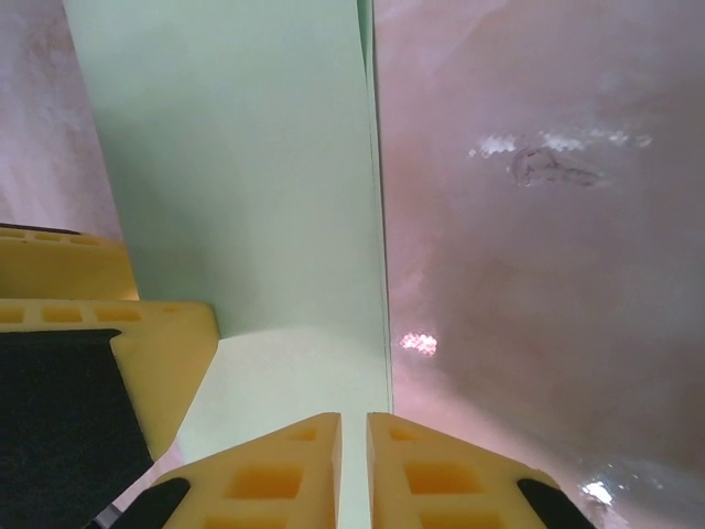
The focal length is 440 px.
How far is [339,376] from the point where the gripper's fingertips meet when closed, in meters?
0.03

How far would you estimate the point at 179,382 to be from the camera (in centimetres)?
11.0

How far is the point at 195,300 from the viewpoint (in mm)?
150

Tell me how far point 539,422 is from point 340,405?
0.06 metres

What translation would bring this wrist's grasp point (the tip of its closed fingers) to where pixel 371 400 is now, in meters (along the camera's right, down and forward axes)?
(0.004, 0.000, 0.024)

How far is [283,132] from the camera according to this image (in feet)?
0.36

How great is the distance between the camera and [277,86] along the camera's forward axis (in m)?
0.11

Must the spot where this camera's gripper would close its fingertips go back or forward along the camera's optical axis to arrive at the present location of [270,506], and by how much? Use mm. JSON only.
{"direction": "back", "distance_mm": 36}

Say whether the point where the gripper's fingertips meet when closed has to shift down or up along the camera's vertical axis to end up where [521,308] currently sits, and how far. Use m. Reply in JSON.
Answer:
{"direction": "up", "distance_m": 0.028}

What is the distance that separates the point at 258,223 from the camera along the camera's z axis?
0.406 feet

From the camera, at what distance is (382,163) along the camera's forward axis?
0.10m

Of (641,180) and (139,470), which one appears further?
(139,470)

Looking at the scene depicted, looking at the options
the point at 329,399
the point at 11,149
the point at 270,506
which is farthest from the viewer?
the point at 11,149

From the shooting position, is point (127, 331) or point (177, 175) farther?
point (177, 175)

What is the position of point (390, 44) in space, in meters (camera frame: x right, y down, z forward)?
(0.008, -0.045, 0.087)

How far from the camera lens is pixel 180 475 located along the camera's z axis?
0.07 meters

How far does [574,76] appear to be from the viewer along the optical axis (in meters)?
0.07

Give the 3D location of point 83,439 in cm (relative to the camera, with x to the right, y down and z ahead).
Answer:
(-5.2, 3.3, 8.3)

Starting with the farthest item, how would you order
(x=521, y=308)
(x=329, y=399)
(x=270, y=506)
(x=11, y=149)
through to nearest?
(x=11, y=149) → (x=329, y=399) → (x=521, y=308) → (x=270, y=506)

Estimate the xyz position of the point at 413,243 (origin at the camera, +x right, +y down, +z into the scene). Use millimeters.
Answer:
(13, -6, 96)

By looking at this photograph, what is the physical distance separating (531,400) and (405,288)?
36 millimetres

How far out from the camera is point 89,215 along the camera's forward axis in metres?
0.19

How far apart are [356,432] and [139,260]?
98 millimetres

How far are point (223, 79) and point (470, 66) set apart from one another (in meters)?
0.07

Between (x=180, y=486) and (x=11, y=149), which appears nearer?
(x=180, y=486)

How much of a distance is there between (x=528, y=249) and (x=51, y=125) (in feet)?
0.69
